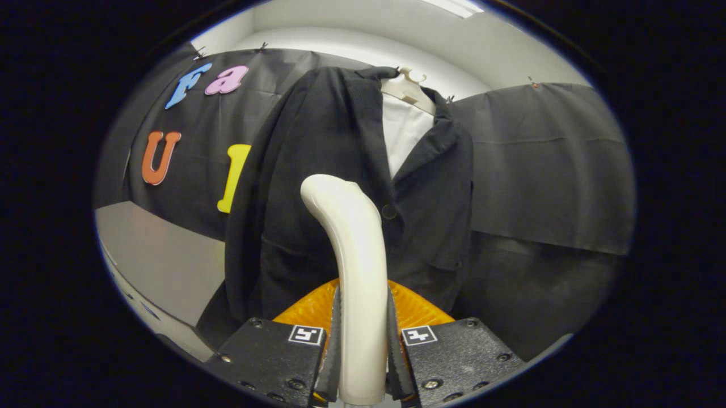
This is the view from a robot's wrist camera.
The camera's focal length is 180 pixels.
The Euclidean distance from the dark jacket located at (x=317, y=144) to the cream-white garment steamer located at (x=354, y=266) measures 184 millimeters.
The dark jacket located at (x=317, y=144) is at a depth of 218 millimeters.
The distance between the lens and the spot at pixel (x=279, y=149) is 210 millimeters.
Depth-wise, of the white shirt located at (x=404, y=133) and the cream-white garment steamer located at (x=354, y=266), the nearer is the cream-white garment steamer.
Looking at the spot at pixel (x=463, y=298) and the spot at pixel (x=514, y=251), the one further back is the spot at pixel (x=463, y=298).
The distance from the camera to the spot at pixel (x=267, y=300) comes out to 183 millimeters.
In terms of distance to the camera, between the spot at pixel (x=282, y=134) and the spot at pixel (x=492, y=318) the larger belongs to the spot at pixel (x=492, y=318).
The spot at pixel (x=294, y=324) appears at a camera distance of 70 millimeters.
